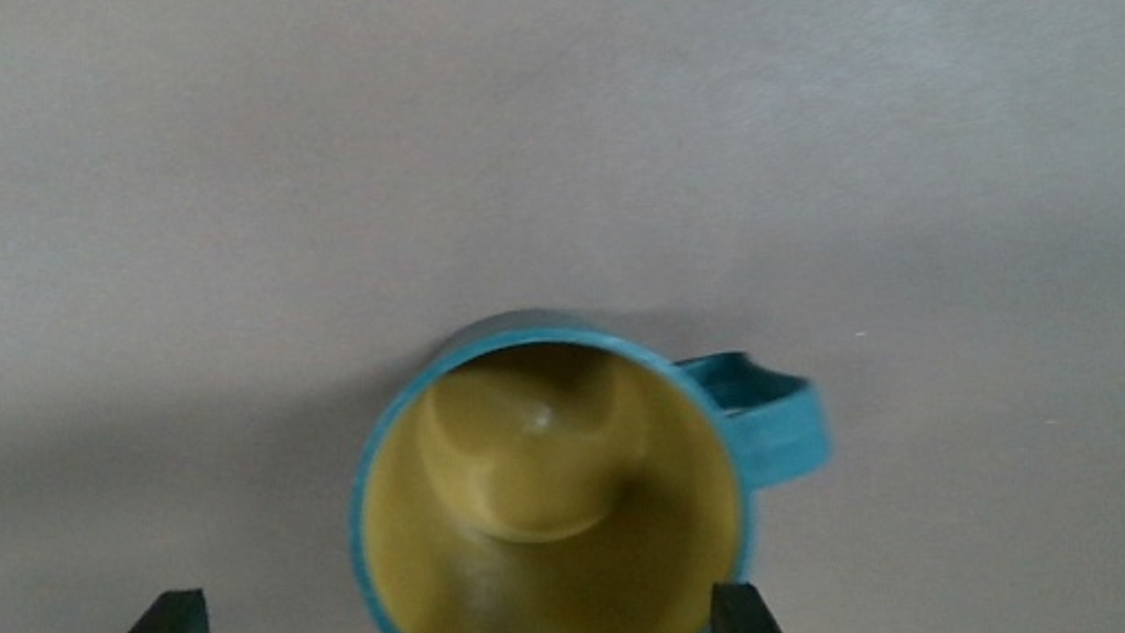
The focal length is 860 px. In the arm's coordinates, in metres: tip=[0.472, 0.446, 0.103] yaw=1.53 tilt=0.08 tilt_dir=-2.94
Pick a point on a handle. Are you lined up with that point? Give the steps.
Handle: pixel (773, 417)
Where the gripper would land: (484, 479)
Offset right in the picture: about 0.067 m
Offset up in the picture: about 0.031 m
Picture right, in the arm's axes = (cos(yaw), sin(yaw)) = (cos(1.53), sin(1.53)) = (0.041, 0.999)
Picture up, in the arm's axes = (-sin(yaw), cos(yaw)) = (-0.999, 0.041)
Move = offset right * picture right + offset up * picture up = 0.067 * (0.041, 0.999) + 0.031 * (-0.999, 0.041) = (-0.028, 0.068) m
Target = tip + move = (0.472, 0.446) + (-0.028, 0.068) = (0.444, 0.514) m
Distance to move = sqrt((-0.028)^2 + 0.068^2) = 0.074 m
Lined up (within 0.02 m)? 0.074 >= 0.02, so no
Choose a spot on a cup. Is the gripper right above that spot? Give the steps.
Cup: pixel (559, 479)
Where the gripper would land: (484, 479)
Offset right in the picture: about 0.022 m
Offset up in the picture: about 0.000 m
Picture right, in the arm's axes = (cos(yaw), sin(yaw)) = (cos(1.53), sin(1.53)) = (0.041, 0.999)
Picture up, in the arm's axes = (-sin(yaw), cos(yaw)) = (-0.999, 0.041)
Move = offset right * picture right + offset up * picture up = 0.022 * (0.041, 0.999) + 0.000 * (-0.999, 0.041) = (0.001, 0.022) m
Target = tip + move = (0.472, 0.446) + (0.001, 0.022) = (0.473, 0.468) m
Distance to move = sqrt(0.001^2 + 0.022^2) = 0.022 m
Lined up (within 0.02 m)? 0.022 >= 0.02, so no
